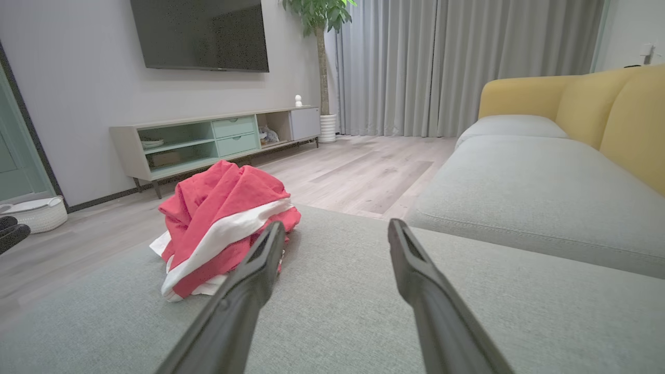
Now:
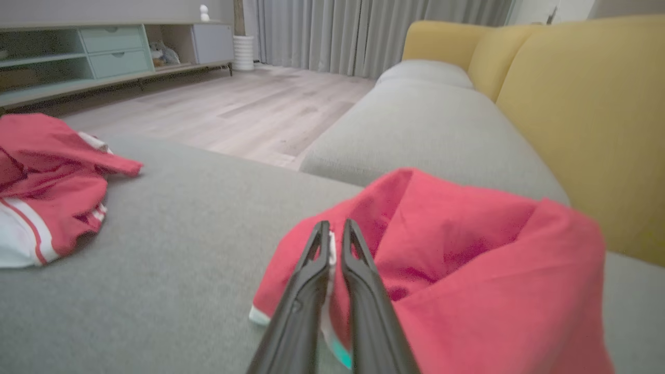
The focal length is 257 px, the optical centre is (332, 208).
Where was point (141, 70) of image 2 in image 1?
[251, 148]
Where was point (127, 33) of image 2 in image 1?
[243, 122]
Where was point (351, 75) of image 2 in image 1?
[425, 136]
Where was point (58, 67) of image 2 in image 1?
[194, 149]
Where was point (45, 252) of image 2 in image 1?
hidden
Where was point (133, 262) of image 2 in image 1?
[314, 296]
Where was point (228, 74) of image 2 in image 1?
[315, 146]
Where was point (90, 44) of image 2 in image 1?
[218, 131]
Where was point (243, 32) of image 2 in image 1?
[327, 111]
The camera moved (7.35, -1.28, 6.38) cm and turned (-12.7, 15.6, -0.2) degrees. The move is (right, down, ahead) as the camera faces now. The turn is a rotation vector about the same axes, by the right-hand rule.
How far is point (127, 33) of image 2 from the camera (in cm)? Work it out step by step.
In image 1: (243, 122)
Lens distortion: too large to triangulate
Estimated depth ≈ 167.9 cm
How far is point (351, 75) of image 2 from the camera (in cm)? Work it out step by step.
In image 1: (425, 136)
Lens distortion: small
With the camera's turn undone = (425, 136) rotated by (12.7, -15.6, 0.2) degrees = (356, 76)
Disparity in x = 356 - 351 = 5 px, too small to triangulate
Estimated depth ≈ 337.5 cm
